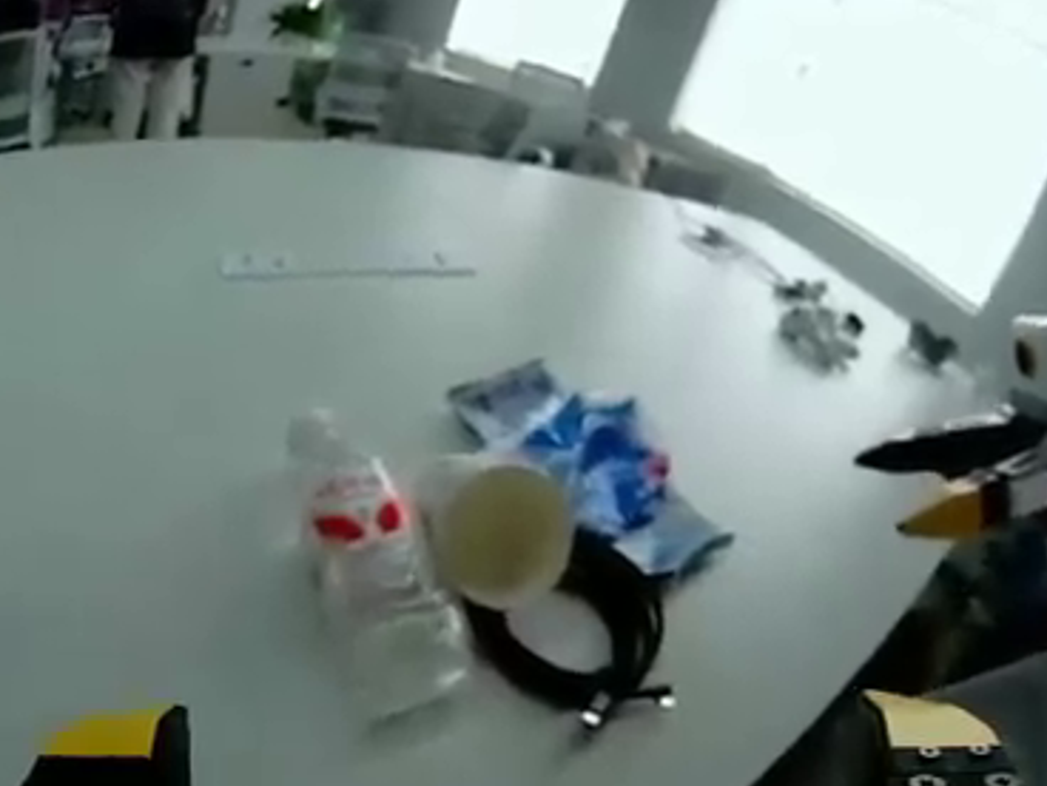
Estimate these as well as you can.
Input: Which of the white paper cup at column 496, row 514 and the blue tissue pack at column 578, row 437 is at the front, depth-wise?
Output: white paper cup
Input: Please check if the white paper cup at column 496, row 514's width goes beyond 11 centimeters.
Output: no
